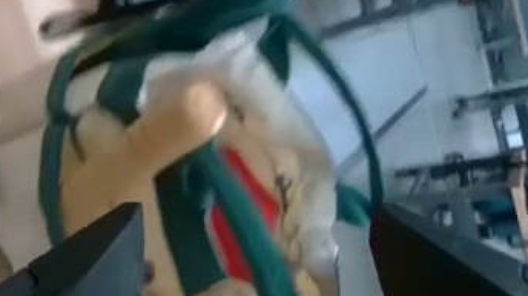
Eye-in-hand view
how far is the wooden tool handle at (126, 171) off the gripper centerline, left or right?
Left: 0.043 metres.
How far ahead of the fingertips is the wooden tool handle at (126, 171), measured along the gripper's pointing direction?
0.061 metres.
